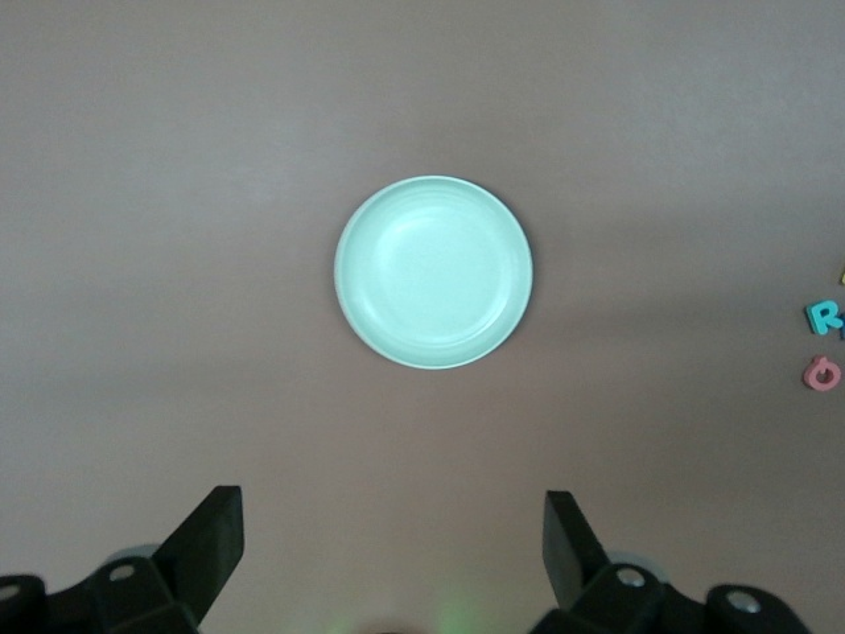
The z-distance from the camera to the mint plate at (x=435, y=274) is 0.544 m.
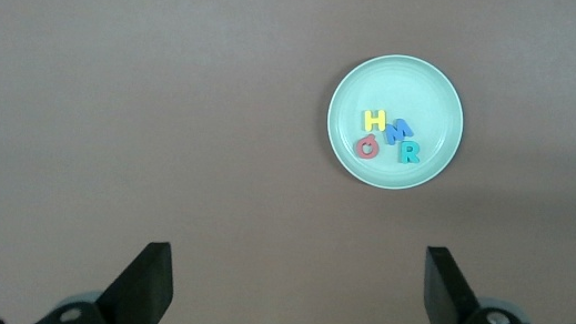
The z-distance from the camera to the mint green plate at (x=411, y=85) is 0.651 m.
